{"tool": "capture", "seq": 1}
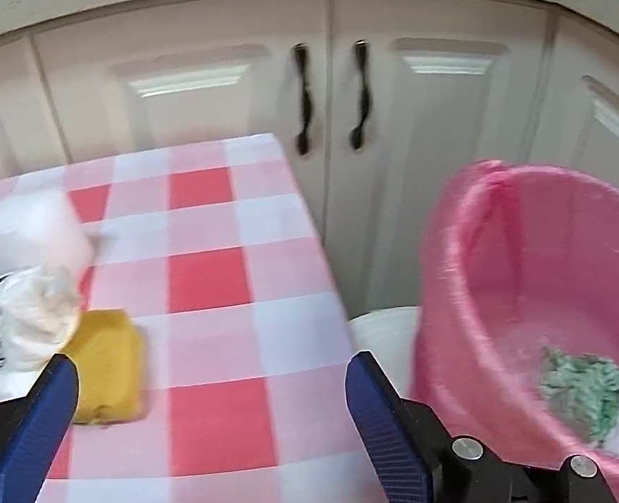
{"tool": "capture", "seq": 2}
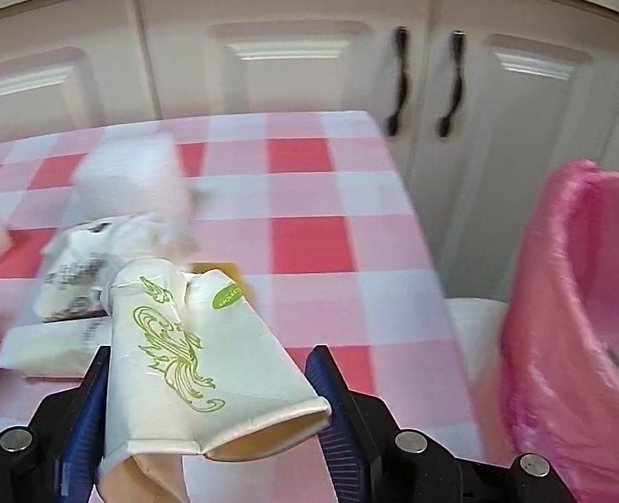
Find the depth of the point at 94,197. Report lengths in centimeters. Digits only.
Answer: 25.8
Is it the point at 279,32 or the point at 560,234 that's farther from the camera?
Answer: point at 279,32
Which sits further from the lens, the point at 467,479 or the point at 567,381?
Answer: point at 567,381
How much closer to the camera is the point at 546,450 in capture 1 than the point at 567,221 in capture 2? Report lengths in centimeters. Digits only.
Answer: 7.8
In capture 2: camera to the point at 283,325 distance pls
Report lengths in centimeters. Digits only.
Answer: 25.7
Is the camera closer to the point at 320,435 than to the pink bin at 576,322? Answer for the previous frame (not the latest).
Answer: Yes
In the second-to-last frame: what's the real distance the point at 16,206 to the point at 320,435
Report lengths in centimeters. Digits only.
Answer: 24.2
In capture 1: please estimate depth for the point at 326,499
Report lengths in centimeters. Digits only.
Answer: 19.3
